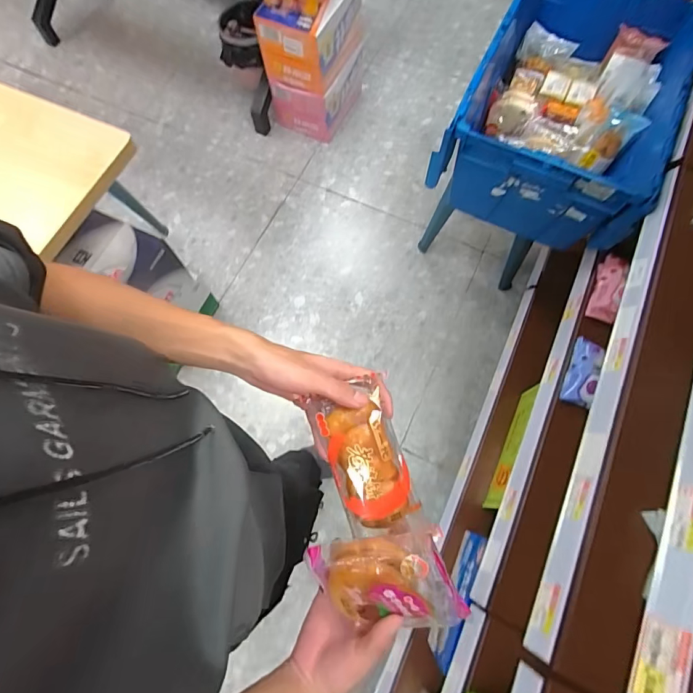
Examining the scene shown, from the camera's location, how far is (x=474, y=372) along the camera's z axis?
4.855ft

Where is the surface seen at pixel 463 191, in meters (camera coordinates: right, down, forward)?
(0.292, -0.388, 1.046)

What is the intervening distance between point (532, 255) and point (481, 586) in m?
1.157

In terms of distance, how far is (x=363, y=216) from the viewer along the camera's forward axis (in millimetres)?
1673

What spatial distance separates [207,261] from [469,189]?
1.021 metres

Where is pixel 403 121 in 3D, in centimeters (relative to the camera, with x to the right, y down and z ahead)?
(25.3, -100.3, 184.6)

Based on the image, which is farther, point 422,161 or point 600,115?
point 422,161

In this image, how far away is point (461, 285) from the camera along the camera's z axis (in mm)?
1600

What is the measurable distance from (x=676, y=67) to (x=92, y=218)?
149.5 centimetres

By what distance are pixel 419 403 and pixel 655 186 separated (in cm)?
87.7

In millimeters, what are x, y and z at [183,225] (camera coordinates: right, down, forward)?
(-636, -473, 1625)

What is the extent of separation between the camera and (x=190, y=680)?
0.241m

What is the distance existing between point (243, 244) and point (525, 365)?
1.089m

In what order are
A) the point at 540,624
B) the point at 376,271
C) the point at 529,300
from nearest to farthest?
the point at 540,624 → the point at 529,300 → the point at 376,271

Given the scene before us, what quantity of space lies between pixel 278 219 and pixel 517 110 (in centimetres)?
92.8

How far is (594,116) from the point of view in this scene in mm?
1045

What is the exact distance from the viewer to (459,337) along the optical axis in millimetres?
1531

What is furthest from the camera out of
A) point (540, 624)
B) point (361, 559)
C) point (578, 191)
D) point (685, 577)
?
point (578, 191)

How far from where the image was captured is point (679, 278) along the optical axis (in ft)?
2.603

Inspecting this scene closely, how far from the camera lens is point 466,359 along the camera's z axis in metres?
1.502

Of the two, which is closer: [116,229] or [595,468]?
[595,468]

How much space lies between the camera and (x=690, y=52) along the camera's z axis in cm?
99.0

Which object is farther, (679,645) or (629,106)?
(629,106)
